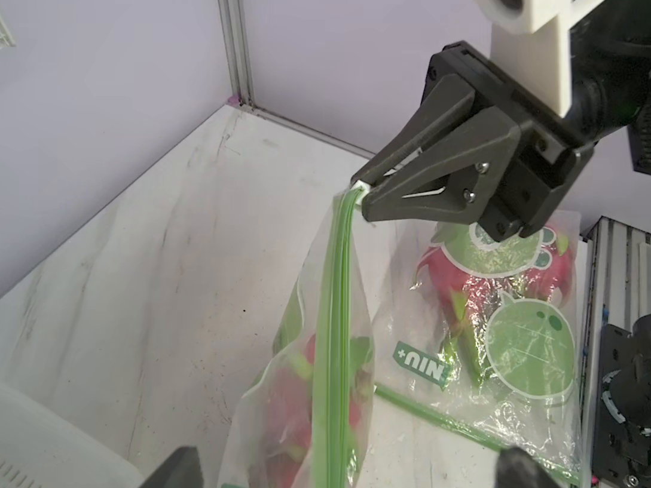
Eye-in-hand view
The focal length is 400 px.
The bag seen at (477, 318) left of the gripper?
No
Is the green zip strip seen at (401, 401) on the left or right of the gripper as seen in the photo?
right
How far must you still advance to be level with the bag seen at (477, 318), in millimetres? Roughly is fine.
330
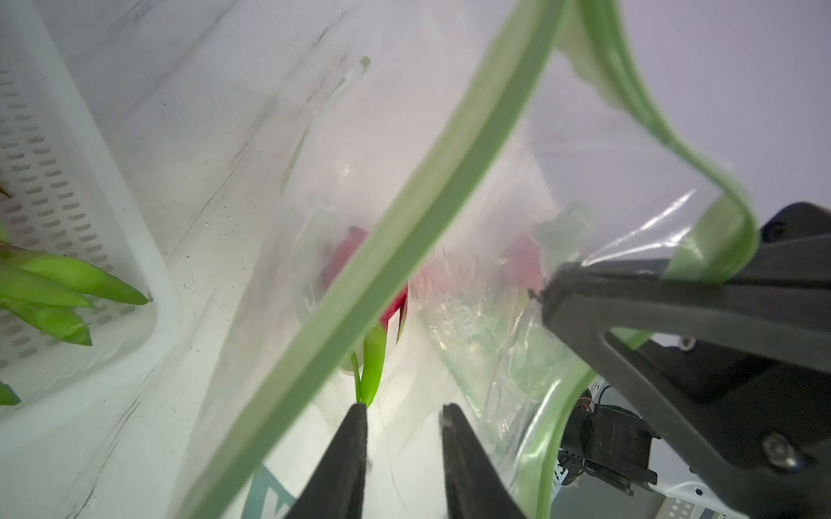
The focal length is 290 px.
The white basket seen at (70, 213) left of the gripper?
Yes
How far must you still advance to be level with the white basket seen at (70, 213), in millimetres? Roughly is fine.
175
